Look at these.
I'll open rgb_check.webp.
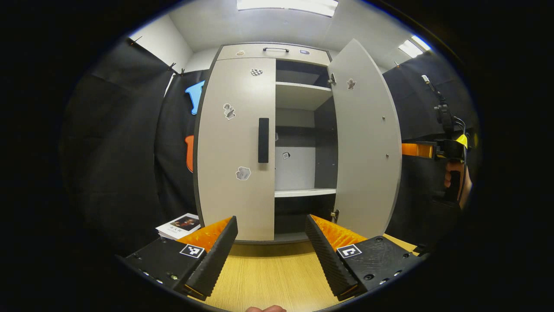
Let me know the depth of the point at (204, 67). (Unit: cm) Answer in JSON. {"answer_cm": 79.5}
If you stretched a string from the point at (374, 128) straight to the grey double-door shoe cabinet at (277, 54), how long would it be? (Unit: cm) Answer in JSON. {"answer_cm": 48.4}
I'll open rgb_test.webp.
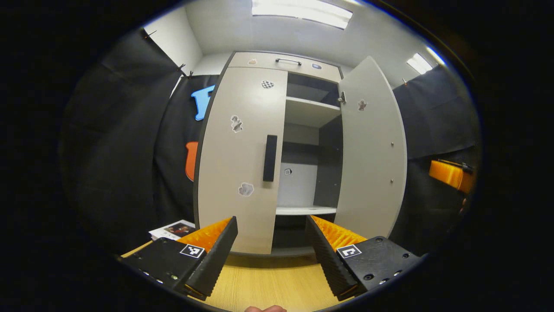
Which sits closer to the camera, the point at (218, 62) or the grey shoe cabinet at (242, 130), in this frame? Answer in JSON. {"answer": "grey shoe cabinet at (242, 130)"}
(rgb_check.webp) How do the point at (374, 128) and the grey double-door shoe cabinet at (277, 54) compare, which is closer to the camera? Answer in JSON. {"answer": "point at (374, 128)"}
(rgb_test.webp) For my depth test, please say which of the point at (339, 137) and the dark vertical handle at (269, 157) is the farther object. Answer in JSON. {"answer": "point at (339, 137)"}
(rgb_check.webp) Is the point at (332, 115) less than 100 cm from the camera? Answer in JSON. {"answer": true}
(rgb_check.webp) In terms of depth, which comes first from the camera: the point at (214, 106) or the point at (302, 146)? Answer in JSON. {"answer": "point at (214, 106)"}
